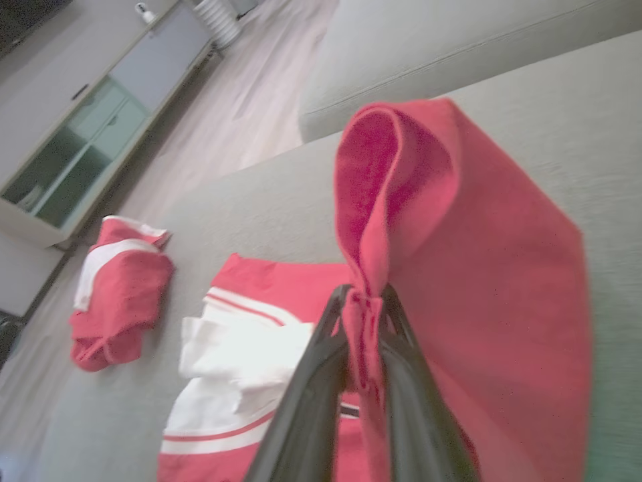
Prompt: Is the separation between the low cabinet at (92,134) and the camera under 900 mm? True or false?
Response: false

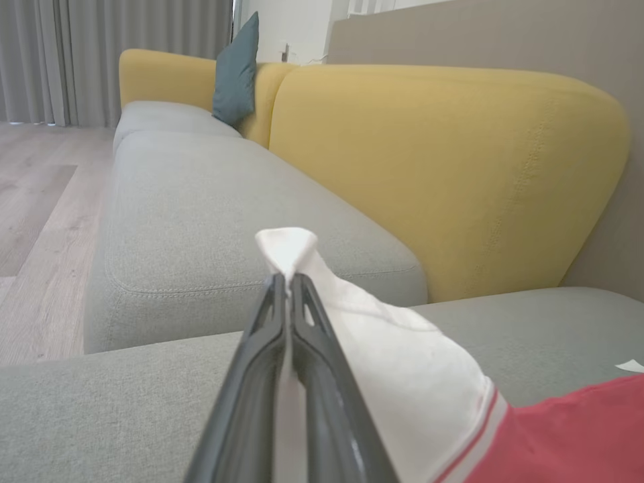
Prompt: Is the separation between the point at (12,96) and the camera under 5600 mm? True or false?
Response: true

